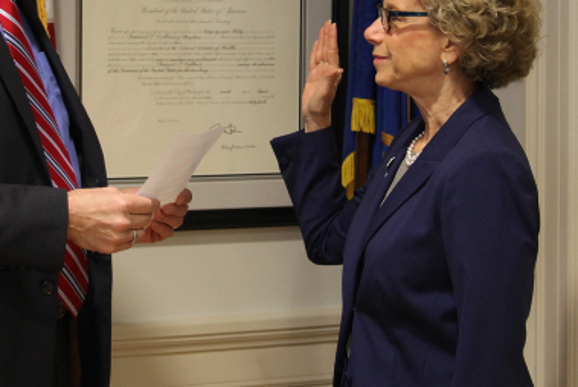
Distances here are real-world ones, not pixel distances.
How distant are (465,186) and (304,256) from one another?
3.74 feet

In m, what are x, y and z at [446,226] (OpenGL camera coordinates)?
(0.25, -0.05, -1.41)

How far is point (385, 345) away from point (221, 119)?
1.04 metres

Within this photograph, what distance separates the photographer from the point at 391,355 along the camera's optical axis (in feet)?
4.95

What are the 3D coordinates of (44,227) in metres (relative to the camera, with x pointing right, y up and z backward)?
(-0.36, -0.05, -1.27)

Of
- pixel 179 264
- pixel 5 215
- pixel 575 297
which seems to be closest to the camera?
pixel 5 215

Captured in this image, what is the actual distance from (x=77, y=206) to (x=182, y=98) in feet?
3.52

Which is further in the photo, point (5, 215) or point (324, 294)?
point (324, 294)

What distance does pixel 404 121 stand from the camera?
2.24m

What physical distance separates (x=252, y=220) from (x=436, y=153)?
0.99m

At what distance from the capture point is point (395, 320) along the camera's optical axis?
1.51m

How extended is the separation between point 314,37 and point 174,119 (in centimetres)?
46

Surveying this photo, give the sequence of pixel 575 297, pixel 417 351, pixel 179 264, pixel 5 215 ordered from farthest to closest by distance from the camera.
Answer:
pixel 179 264
pixel 575 297
pixel 417 351
pixel 5 215

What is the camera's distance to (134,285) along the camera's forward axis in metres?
2.36

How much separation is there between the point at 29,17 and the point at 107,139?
70 cm

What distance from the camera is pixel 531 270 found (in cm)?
142

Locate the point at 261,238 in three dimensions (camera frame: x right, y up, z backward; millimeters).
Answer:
(-78, -125, -2464)

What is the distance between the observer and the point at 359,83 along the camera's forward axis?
2.25 metres

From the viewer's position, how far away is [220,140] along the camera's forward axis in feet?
7.83

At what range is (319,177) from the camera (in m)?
1.90

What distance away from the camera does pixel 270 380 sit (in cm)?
248

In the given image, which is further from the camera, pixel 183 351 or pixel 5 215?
pixel 183 351

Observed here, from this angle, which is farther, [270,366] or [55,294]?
[270,366]
